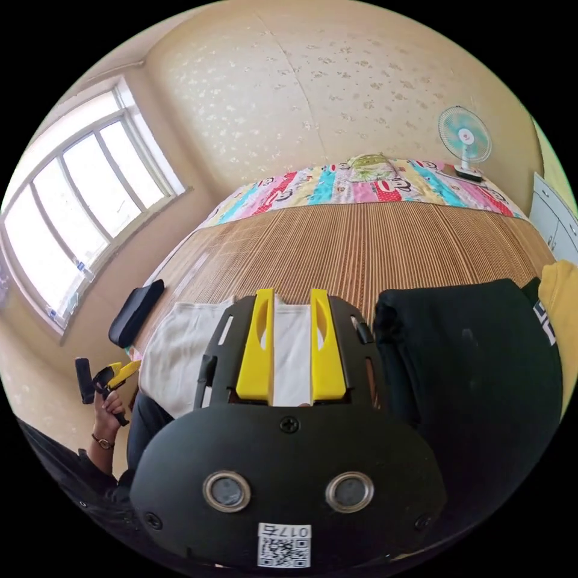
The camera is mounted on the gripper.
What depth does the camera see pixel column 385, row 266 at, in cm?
43.6
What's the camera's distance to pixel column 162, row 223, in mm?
1422
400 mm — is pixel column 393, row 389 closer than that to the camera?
Yes.
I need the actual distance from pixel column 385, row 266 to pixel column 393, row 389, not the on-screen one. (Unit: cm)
35.3
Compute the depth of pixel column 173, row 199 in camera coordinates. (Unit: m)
1.479
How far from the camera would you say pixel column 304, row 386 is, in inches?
11.8
